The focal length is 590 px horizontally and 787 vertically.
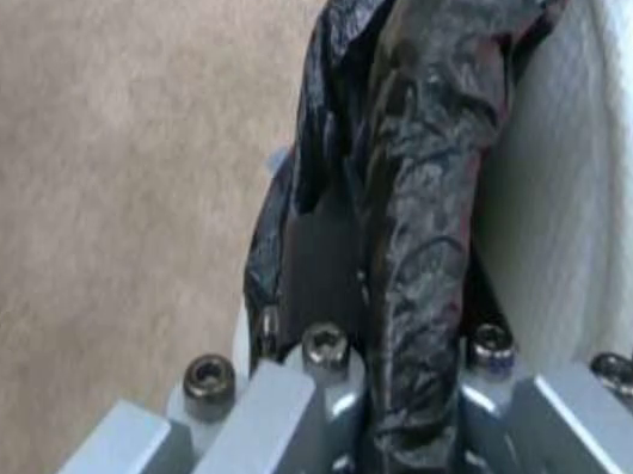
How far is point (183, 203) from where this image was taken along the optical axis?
51.7 centimetres

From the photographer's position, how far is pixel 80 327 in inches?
17.65

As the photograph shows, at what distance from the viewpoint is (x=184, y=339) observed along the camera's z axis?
0.47 meters

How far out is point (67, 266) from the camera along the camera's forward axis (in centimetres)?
46.1

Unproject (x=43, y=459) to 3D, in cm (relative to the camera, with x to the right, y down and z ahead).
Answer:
(-18.9, 11.5, 40.8)

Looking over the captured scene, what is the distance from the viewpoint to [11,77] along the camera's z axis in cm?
50.5

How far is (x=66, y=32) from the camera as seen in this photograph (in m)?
0.54

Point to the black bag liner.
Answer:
(436, 74)

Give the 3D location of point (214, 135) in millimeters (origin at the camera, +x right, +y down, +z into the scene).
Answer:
(-97, -73, 557)

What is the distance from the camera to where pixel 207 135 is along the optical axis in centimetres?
55.4

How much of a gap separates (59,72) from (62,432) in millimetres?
246

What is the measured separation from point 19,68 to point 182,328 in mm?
230

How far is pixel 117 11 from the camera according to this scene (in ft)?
1.88

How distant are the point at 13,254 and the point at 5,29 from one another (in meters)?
0.17

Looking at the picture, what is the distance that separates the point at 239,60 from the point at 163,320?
233 millimetres
